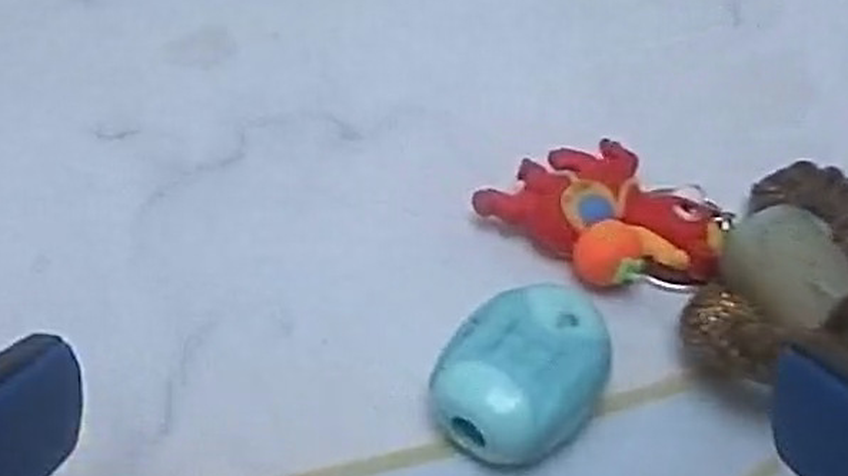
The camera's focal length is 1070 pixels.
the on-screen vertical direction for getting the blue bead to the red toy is up
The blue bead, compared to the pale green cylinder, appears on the left side in the image.
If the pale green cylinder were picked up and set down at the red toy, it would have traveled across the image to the left.
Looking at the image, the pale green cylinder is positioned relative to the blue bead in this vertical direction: up.
